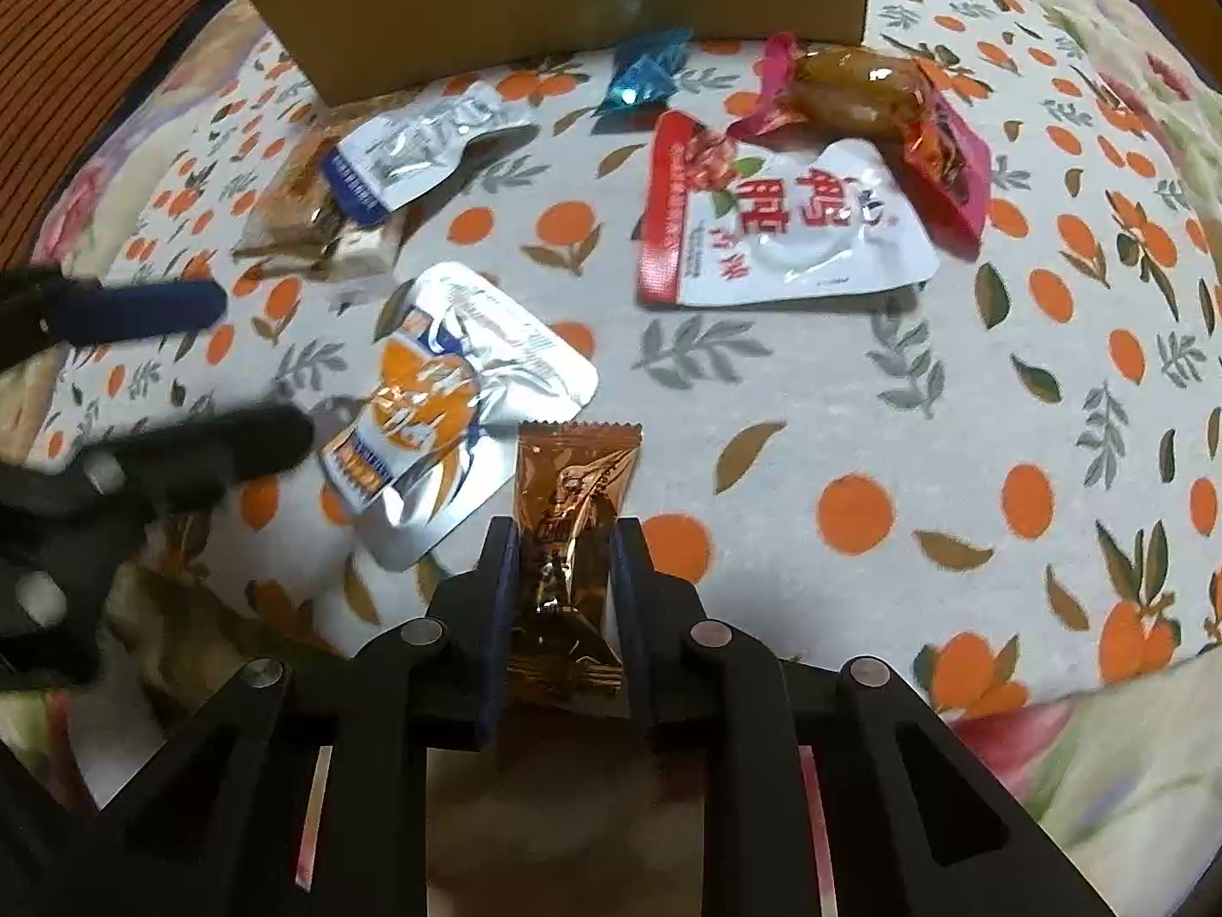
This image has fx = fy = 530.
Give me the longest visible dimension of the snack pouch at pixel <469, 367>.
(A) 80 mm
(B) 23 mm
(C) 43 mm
(A) 80 mm
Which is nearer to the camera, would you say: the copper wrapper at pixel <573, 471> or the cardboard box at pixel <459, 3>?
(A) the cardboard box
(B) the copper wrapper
(B) the copper wrapper
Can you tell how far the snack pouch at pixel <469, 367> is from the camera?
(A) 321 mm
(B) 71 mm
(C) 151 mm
(C) 151 mm
